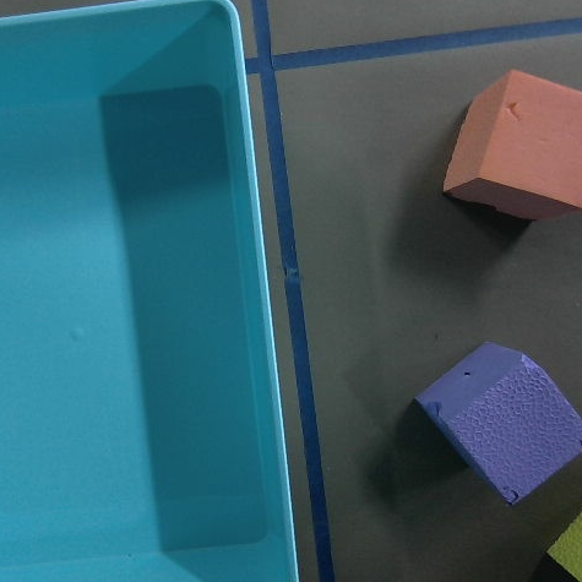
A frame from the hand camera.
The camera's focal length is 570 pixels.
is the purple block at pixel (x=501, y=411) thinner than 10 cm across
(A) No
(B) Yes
B
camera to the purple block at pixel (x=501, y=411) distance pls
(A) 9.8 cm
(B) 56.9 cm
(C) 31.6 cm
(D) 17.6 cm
C
